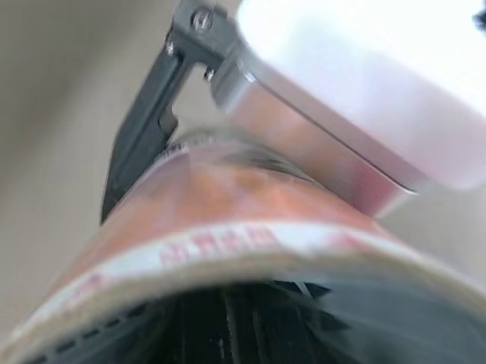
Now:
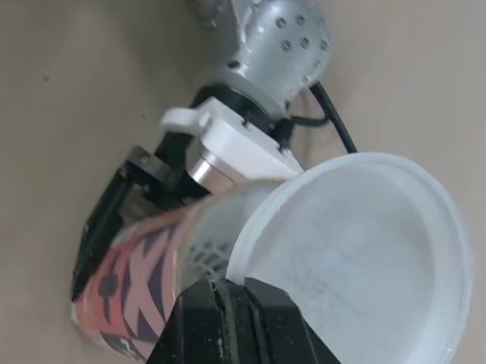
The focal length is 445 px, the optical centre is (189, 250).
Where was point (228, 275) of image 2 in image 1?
moved
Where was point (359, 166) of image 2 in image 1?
moved
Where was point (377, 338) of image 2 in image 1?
out of view
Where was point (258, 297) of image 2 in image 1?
on the gripper
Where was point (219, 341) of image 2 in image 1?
on the gripper
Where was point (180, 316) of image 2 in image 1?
on the gripper
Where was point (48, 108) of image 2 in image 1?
out of view
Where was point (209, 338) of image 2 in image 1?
on the gripper
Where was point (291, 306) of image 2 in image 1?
on the gripper
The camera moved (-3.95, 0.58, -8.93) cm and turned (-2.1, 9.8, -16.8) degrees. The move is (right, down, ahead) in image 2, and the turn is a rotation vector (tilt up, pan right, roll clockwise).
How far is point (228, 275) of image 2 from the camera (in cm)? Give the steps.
Same point in image 1: it moved, so can't triangulate
Depth by eye ≈ 10.5 cm
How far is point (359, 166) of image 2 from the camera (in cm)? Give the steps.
Same point in image 1: it moved, so can't triangulate
Depth by eye ≈ 10.7 cm
